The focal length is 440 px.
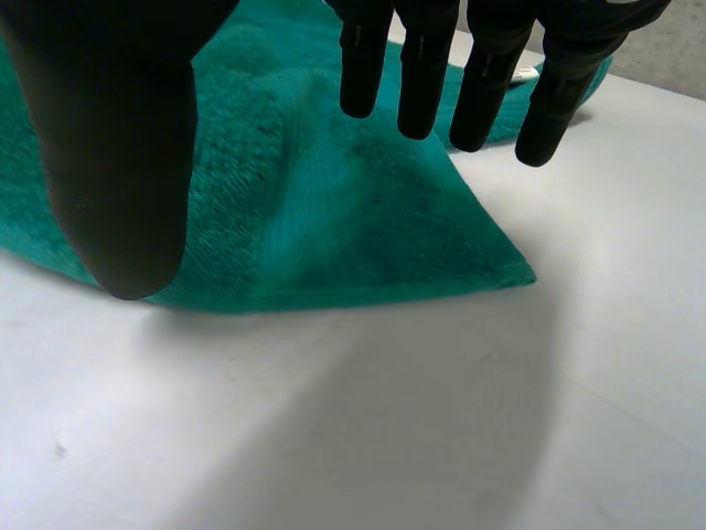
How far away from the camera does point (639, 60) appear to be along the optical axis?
20.27 inches

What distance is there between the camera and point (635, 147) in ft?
1.001

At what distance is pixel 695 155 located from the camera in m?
0.312

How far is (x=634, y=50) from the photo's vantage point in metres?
0.513

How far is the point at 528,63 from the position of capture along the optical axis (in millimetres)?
514

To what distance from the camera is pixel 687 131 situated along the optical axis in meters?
0.362

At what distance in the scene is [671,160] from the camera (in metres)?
0.294

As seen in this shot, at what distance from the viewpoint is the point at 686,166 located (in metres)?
0.288

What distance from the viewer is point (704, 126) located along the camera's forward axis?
15.16 inches
